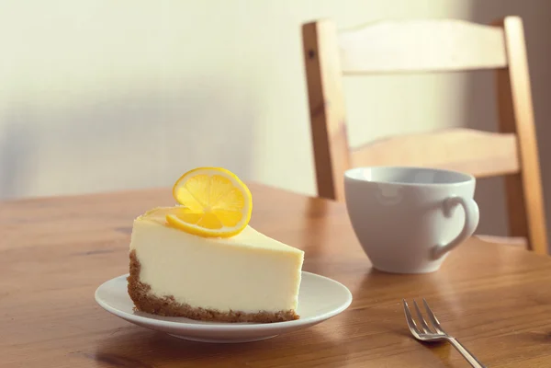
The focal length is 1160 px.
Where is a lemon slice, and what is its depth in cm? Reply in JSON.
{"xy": [211, 203], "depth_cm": 81.9}
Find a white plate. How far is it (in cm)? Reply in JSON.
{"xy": [309, 310], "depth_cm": 80.2}
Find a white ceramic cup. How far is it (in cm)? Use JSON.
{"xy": [410, 214], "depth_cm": 95.0}
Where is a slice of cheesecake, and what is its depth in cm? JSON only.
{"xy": [212, 273], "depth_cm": 79.1}
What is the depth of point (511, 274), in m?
0.963
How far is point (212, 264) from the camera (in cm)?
79.2
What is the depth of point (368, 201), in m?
0.968
